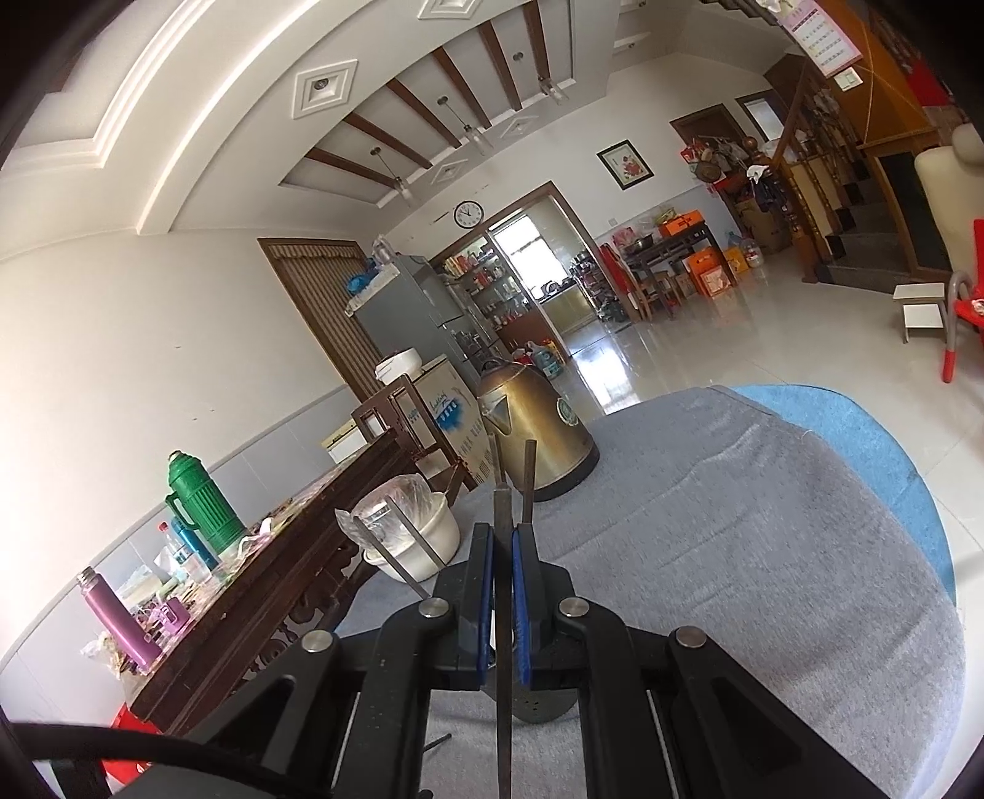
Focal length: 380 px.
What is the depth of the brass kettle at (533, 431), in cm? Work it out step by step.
Actual size ≈ 20.3 cm
Opposite edges: (494, 369), (570, 488)
Size in pixels = √((570 − 494)² + (488 − 369)²) = 141 px
Depth = focal length × actual size ÷ size in pixels = 380 × 20.3 ÷ 141 = 54.7 cm
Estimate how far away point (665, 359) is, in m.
2.322
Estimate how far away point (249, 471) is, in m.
1.433
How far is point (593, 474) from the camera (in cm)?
53.8
